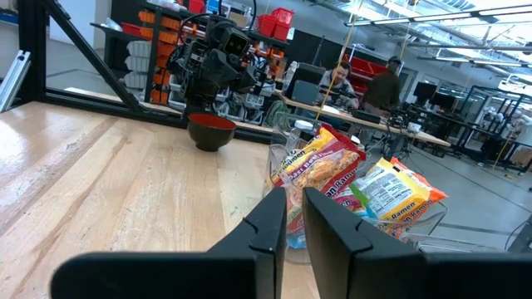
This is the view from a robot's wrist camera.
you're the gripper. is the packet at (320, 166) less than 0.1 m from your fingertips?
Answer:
no
